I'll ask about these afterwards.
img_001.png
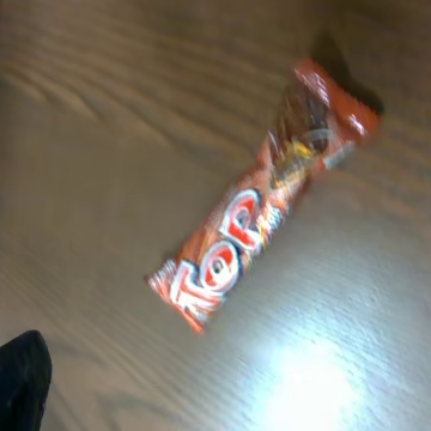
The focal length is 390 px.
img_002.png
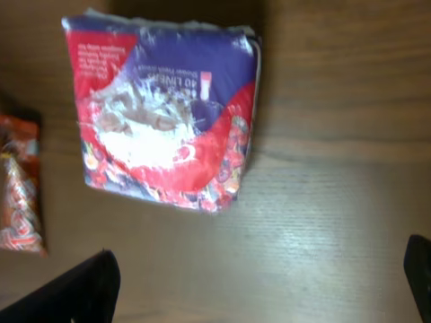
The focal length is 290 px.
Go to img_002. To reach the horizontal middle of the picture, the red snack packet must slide right.
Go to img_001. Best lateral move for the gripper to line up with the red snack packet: right.
